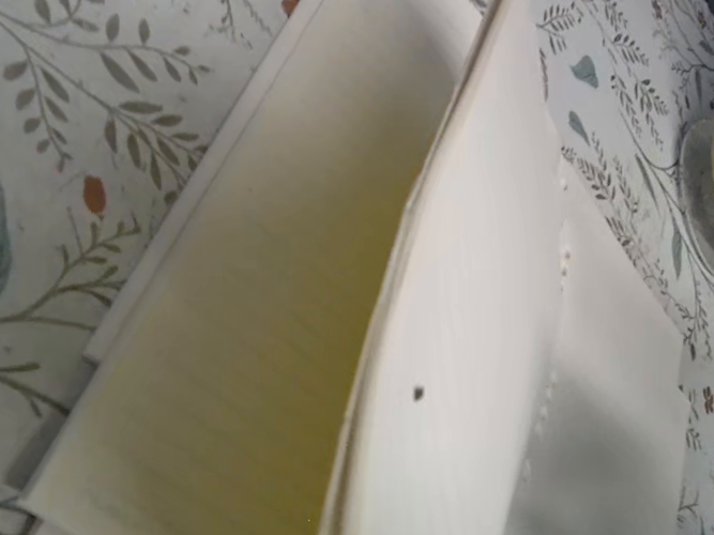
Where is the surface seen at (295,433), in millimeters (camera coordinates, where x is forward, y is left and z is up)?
(220, 18, -47)

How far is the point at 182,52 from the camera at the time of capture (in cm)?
21.8

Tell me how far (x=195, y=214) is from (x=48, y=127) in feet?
0.148

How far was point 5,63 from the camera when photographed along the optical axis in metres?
0.180

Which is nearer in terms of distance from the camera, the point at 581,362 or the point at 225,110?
the point at 225,110

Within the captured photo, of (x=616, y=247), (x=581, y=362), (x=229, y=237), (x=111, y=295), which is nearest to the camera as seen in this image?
(x=111, y=295)

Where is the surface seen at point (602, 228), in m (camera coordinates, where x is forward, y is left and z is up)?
(0.378, -0.129, 0.019)

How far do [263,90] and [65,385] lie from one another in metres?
0.108

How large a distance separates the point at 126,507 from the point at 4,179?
8.2 cm

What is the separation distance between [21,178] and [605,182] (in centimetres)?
32.1

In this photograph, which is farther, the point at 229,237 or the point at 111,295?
the point at 229,237

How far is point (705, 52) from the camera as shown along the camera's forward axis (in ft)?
1.865

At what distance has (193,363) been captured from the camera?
0.201 m

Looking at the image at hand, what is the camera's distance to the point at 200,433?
19.9 cm

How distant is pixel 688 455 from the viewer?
0.422 metres

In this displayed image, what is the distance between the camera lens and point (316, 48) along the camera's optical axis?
0.255 metres

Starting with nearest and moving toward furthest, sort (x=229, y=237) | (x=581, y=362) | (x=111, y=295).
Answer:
(x=111, y=295), (x=229, y=237), (x=581, y=362)

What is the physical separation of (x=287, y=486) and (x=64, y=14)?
0.456 feet

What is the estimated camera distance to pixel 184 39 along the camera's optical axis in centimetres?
22.0

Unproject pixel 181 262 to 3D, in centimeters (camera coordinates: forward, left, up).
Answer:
(20.5, 5.0, 0.1)

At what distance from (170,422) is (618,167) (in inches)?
12.63

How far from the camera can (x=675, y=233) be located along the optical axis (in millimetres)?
468

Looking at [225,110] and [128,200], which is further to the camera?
[225,110]
